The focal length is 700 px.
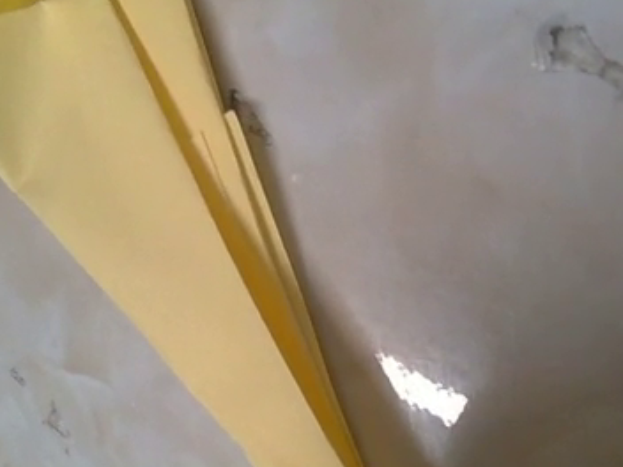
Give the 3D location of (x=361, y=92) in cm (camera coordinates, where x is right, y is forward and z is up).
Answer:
(0.7, 10.0, 2.0)

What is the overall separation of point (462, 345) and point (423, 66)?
3.8cm

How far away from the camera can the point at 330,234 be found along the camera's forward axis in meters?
0.105

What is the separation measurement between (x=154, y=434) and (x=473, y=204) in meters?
0.078

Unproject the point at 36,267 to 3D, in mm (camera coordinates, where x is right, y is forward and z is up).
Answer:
(-56, 151, -7)

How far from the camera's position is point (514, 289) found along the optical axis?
88mm

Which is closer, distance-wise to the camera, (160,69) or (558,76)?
(558,76)

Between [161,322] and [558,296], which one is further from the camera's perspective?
[161,322]

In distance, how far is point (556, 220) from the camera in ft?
0.277

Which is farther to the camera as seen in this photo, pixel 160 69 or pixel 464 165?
pixel 160 69

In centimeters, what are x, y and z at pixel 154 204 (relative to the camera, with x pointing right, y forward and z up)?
(-2.7, 12.4, 0.5)

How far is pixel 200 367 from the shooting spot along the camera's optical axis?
122 millimetres

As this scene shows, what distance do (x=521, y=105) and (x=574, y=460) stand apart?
4.6 cm

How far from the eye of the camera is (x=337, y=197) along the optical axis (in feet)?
0.341

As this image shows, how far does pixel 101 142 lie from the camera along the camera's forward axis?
130mm

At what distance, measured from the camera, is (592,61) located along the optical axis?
0.265 ft

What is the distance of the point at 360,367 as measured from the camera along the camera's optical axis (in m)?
0.104

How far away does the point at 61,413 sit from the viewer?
0.492ft

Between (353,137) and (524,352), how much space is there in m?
0.039

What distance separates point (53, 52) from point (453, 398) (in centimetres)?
9.6

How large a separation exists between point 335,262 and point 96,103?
0.056 meters
